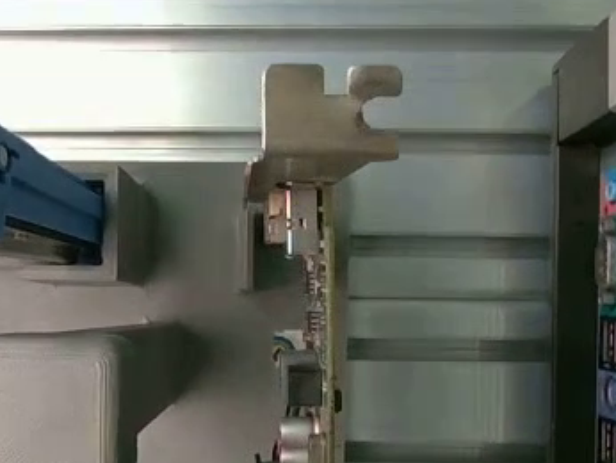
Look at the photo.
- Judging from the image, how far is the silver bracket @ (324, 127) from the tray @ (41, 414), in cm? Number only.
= 7.5
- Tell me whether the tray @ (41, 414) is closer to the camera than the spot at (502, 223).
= yep
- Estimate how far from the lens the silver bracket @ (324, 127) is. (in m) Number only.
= 0.137
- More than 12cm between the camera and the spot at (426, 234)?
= yep
